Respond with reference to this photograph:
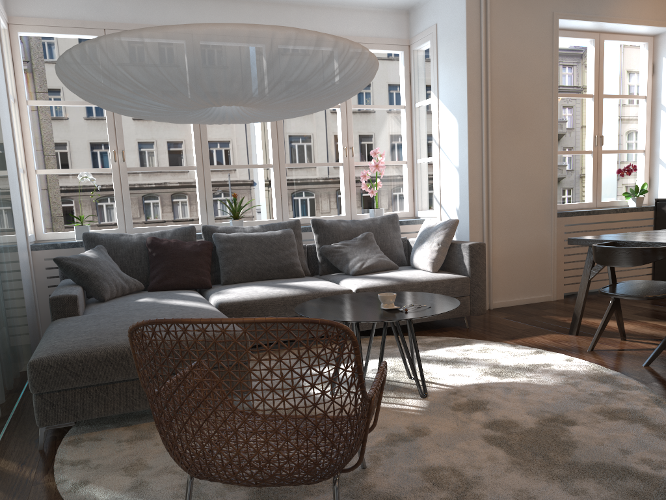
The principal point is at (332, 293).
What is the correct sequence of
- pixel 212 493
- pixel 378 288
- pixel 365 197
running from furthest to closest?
1. pixel 365 197
2. pixel 378 288
3. pixel 212 493

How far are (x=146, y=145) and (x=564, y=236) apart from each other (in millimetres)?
56964

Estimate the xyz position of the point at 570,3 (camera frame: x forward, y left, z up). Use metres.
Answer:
(5.05, -2.09, 2.54)

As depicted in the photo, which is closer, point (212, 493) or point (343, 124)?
point (212, 493)

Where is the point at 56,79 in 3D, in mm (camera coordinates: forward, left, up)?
(54964, 26447, 20387)

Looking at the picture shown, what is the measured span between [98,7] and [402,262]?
3.21 metres

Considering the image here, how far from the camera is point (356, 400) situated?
158 cm

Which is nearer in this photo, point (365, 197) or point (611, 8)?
point (611, 8)

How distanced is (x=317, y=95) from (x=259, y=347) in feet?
6.80

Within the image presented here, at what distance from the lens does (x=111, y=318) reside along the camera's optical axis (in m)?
3.15

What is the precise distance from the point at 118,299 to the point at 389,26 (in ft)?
12.0

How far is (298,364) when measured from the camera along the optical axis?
362cm

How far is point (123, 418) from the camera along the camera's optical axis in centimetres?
283

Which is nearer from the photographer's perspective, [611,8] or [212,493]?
[212,493]

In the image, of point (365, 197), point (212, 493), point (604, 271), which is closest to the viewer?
point (212, 493)

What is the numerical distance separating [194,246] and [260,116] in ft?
5.44

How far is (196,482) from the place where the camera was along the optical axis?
2.11 metres

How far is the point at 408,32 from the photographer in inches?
219

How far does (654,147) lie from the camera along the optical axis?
5869 mm

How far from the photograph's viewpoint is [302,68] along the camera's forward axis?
7.42 ft

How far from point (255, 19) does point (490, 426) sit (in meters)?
4.13

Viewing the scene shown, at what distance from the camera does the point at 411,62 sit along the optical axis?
5.57 m

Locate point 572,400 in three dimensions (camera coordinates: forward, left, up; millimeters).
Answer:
(2759, -1146, -512)
